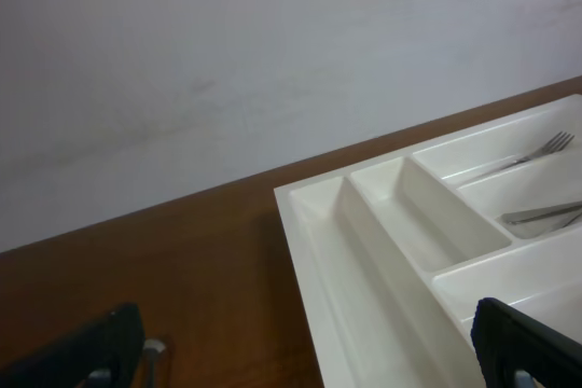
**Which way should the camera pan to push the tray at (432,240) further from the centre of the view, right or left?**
Left.

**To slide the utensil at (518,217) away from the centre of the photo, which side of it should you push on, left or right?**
Left.

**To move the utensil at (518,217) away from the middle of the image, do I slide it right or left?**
Right.

